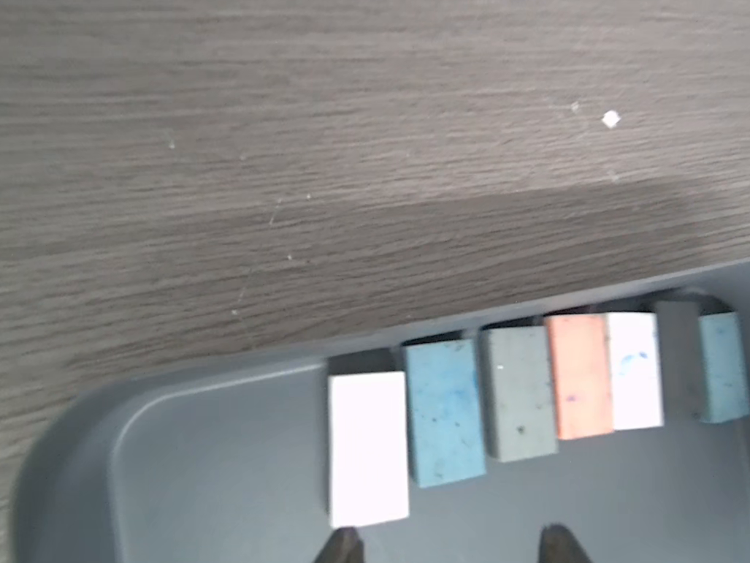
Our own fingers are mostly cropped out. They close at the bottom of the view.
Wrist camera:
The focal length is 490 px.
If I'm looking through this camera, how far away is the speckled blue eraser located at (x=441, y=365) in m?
Approximately 0.167 metres.
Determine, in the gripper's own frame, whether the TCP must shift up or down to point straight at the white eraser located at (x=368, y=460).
Down.
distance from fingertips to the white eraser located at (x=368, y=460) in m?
Approximately 0.064 metres.
